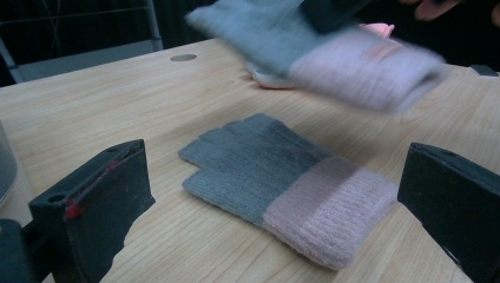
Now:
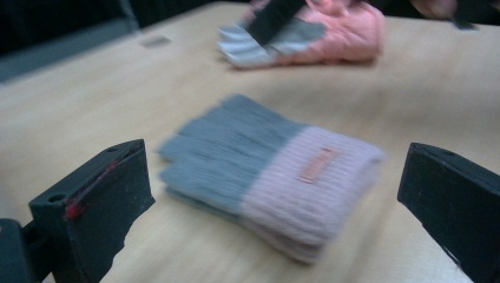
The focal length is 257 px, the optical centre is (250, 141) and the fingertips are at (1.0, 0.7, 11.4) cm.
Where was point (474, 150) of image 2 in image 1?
out of view
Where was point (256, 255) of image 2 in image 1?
[277, 257]
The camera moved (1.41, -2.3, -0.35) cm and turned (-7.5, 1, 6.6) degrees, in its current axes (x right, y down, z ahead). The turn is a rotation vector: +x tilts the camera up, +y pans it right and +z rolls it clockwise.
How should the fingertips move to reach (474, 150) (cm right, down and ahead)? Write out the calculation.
In image 1: out of view, so can't triangulate
Depth by eye ≈ 18.8 cm
Right of the camera ≈ 16.6 cm
Down from the camera ≈ 0.6 cm
From the fingertips = (right, down, depth) − fingertips = (16.6, 0.6, 18.8) − (1.0, 0.7, 11.4) = (15.6, -0.1, 7.4) cm
Between the fingers? no
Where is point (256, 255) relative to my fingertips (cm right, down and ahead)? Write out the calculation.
In image 1: (277, 257)
Lens distortion: small
Corrected for the turn = (277, 257) rotated by (7.5, -1, -6.6) degrees = (282, 215)
Disparity in y = 215 − 255 = -40 px
Pixels from centre = 215 − 141 = 74 px
Depth = (focal length × move down − pixels from centre × move ahead) / disparity = (257 × (-2.3) − 74 × (-0.35)) / (-40) = (-591.1 − (-25.9)) / (-40) = -565.2 / (-40) = 14.1 cm
Right of the camera = (x − centre x) × depth / focal length = (256 − 250) × 14.1 / 257 = 0.3 cm
Down from the camera = (y − centre y) × depth / focal length = (255 − 141) × 14.1 / 257 = 6.3 cm
From the fingertips = (right, down, depth) − fingertips = (0.3, 6.3, 14.1) − (1.0, 0.7, 11.4) = (-0.7, 5.6, 2.7) cm
Between the fingers? no
